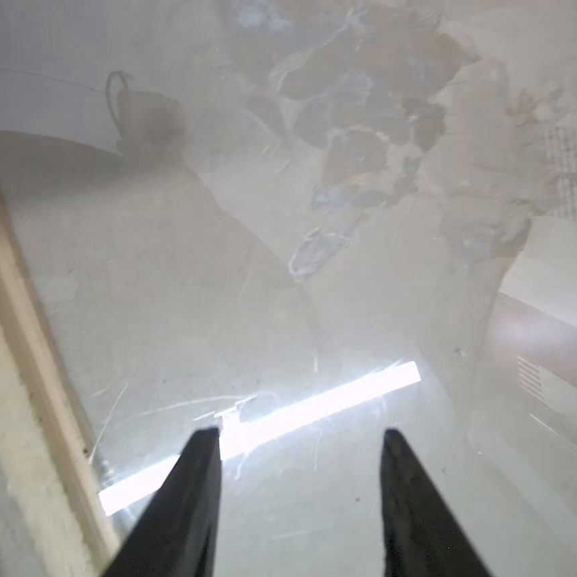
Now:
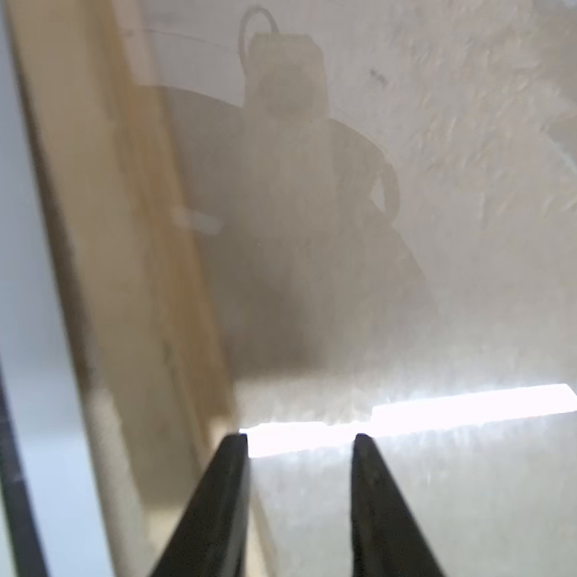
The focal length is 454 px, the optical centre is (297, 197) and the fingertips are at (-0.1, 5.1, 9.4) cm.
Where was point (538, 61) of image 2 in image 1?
[231, 61]
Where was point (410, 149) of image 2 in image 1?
[155, 121]
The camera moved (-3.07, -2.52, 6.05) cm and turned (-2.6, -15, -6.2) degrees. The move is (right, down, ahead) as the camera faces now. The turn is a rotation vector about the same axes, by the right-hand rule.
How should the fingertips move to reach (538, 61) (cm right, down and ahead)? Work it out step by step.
Match in image 1: (231, 61)
Lens distortion: small
Without the rotation = (231, 61) rotated by (2.6, 15, 6.2) degrees = (367, 38)
Disparity in x = 367 - 538 = -171 px
Pixels from centre = 367 - 297 = 70 px
Depth = (focal length * move right - pixels from centre * move ahead) / disparity = (454 * (-3.07) - 70 * 6.05) / (-171) = (-1393.78 - 423.5) / (-171) = -1817.28 / (-171) = 10.6 cm
Right of the camera ~ 5.7 cm
Down from the camera ~ -3.0 cm
Offset = (right, down, depth) - fingertips = (5.7, -3.0, 10.6) - (-0.1, 5.1, 9.4) = (5.8, -8.1, 1.2) cm
Would the fingertips close on that exact spot? no
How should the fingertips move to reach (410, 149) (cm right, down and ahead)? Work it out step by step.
Match in image 1: (155, 121)
Lens distortion: small
Without the rotation = (155, 121) rotated by (2.6, 15, 6.2) degrees = (287, 95)
Disparity in x = 287 - 410 = -123 px
Pixels from centre = 287 - 297 = -10 px
Depth = (focal length * move right - pixels from centre * move ahead) / disparity = (454 * (-3.07) - (-10) * 6.05) / (-123) = (-1393.78 - (-60.5)) / (-123) = -1333.28 / (-123) = 10.8 cm
Right of the camera = (x - centre x) * depth / focal length = (410 - 297) * 10.8 / 454 = 2.7 cm
Down from the camera = (y - centre y) * depth / focal length = (149 - 197) * 10.8 / 454 = -1.1 cm
Offset = (right, down, depth) - fingertips = (2.7, -1.1, 10.8) - (-0.1, 5.1, 9.4) = (2.8, -6.2, 1.4) cm
Would the fingertips close on that exact spot? no
